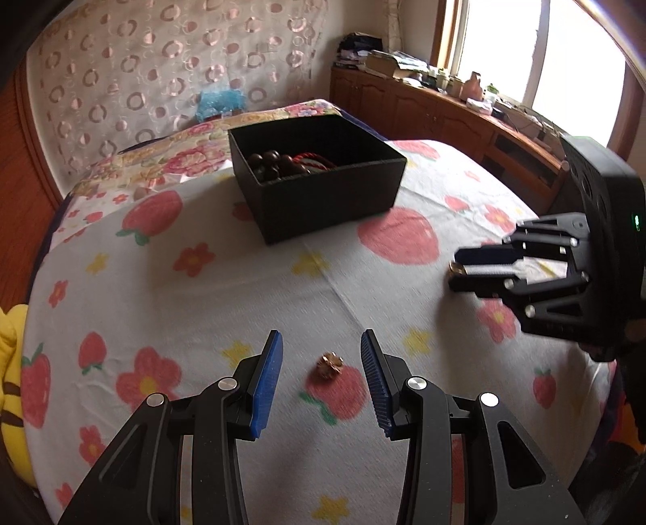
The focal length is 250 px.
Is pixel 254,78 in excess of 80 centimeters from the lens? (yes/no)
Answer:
yes
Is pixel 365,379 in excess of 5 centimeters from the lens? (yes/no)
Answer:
yes
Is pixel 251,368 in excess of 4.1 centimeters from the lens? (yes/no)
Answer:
yes
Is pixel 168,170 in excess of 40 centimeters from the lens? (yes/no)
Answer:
yes
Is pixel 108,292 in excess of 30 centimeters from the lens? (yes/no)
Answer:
no
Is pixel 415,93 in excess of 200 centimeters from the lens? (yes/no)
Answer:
no
